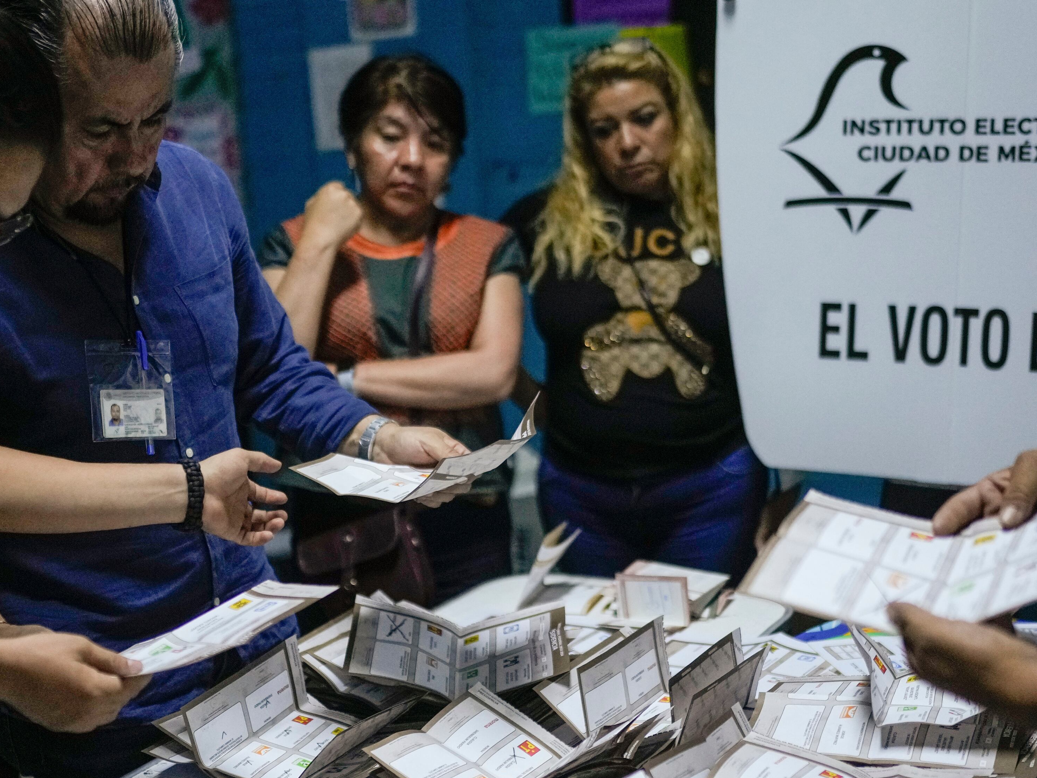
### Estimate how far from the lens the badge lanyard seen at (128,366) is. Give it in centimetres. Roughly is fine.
About 194 cm

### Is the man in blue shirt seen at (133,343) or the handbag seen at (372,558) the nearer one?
The man in blue shirt

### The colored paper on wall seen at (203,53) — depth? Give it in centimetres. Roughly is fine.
About 373 cm

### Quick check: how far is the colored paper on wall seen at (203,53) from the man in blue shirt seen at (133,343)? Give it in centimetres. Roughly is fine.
About 191 cm

